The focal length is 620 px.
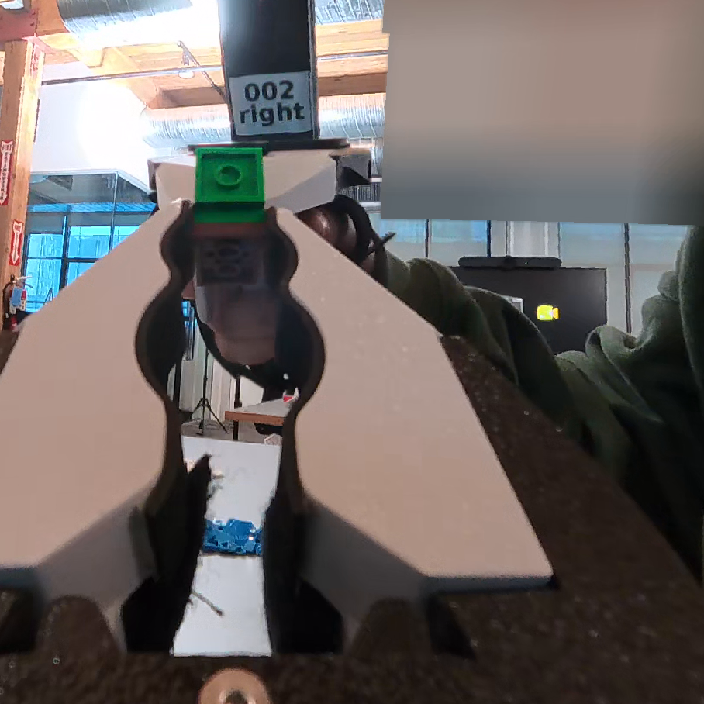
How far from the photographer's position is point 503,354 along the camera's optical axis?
368 millimetres

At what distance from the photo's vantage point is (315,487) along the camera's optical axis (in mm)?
75

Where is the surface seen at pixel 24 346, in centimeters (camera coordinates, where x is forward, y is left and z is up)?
(8.5, 4.8, 0.1)

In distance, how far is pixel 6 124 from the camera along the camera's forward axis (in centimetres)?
367.6

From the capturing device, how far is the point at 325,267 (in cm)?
11.0

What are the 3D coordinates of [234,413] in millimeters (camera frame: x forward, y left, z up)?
(2309, 453, -216)

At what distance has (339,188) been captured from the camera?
0.756ft

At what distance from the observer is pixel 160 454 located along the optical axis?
0.244 feet

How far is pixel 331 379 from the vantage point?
89 millimetres

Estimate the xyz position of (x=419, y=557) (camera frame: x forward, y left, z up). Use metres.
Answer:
(0.070, -0.006, -0.020)

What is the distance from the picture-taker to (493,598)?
69 mm

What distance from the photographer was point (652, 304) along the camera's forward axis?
40.1 cm
